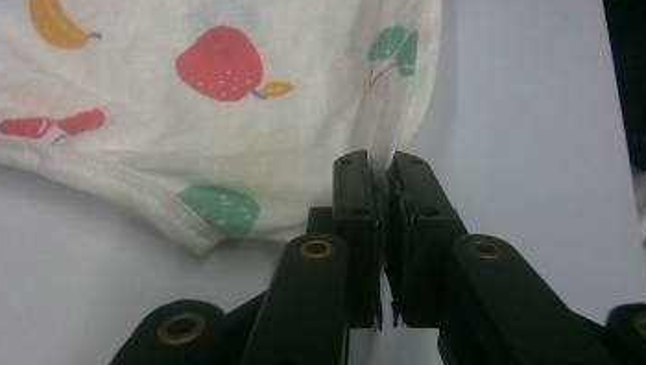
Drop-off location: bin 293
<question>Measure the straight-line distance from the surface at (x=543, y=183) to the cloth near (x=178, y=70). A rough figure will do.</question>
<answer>Approx. 129 millimeters.</answer>
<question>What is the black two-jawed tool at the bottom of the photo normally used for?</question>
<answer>It is used for gripping and holding objects.</answer>
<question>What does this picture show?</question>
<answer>A black gripper with its jaws close together sits at the edge of a white cloth printed with colorful fruit, on a pale surface.</answer>
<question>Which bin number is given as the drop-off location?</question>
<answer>The drop-off location is bin 293.</answer>
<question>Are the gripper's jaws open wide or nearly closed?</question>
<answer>Nearly closed</answer>
